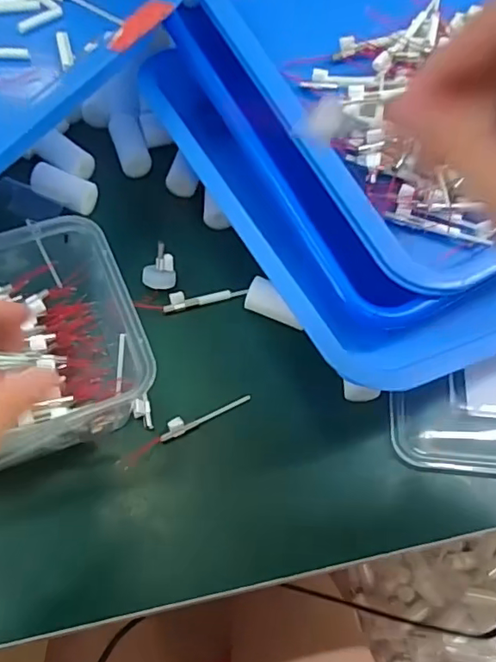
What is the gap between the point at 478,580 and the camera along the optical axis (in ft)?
1.964

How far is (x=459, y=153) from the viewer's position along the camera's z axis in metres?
0.190

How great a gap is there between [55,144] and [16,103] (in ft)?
0.203

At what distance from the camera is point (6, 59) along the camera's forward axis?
0.368 metres

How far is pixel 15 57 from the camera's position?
1.218 feet

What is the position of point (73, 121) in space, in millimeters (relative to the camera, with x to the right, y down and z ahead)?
(-128, -135, 433)

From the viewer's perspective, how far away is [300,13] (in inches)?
16.85

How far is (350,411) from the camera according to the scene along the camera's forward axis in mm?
332

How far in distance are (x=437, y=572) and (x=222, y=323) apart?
1.523 feet

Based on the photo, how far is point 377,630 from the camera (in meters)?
0.603

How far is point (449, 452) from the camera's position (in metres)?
0.307

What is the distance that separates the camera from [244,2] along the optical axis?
1.351 feet

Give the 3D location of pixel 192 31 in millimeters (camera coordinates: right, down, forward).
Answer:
(-36, -163, 379)

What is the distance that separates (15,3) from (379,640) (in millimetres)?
698

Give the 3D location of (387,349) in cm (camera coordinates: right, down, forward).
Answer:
(7.9, 2.0, 32.2)
